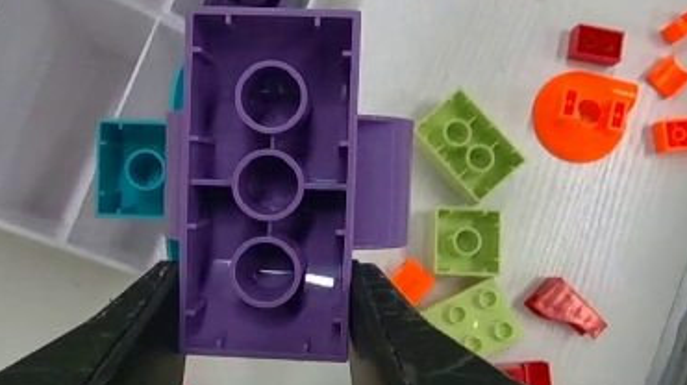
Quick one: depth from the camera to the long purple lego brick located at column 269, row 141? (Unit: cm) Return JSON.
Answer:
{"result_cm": 13.6}
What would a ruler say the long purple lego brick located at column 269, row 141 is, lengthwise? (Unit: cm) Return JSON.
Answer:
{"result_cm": 6.3}
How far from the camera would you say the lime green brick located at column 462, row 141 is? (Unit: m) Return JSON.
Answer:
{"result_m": 0.350}
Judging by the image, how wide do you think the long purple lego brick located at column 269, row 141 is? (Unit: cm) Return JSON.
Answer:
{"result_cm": 3.1}
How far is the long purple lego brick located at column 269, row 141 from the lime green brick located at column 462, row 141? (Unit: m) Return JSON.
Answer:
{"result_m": 0.231}
